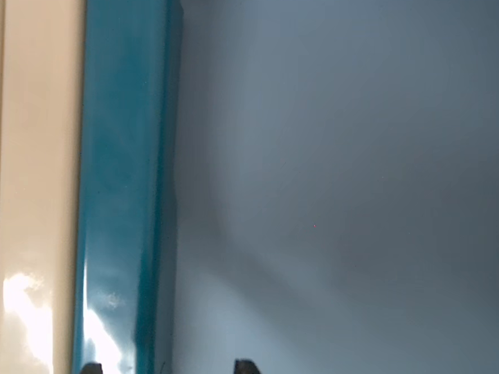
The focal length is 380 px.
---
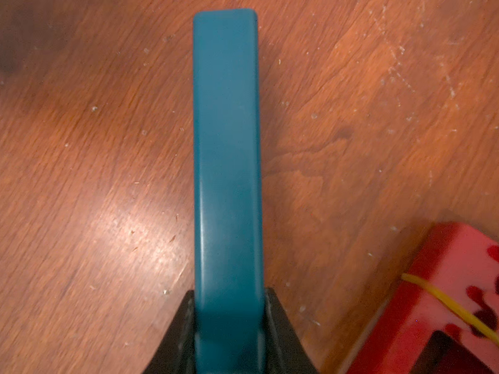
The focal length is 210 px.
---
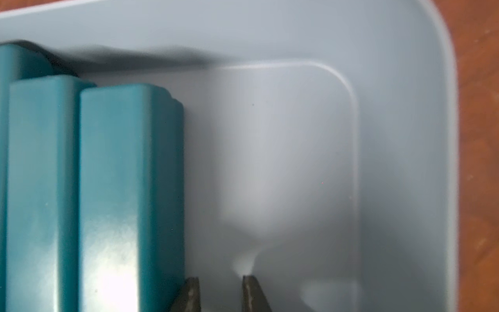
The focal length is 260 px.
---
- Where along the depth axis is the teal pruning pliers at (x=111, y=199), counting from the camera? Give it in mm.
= 78
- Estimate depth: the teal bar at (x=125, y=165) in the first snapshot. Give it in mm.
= 109
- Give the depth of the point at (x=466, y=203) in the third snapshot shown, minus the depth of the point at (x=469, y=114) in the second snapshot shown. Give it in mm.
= -36
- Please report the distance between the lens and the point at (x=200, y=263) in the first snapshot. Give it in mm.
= 147
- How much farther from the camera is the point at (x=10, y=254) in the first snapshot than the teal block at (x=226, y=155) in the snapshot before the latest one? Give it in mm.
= 27
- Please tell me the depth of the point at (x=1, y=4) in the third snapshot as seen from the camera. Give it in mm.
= 132
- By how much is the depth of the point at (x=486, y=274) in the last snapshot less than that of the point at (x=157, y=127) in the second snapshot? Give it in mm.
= 24
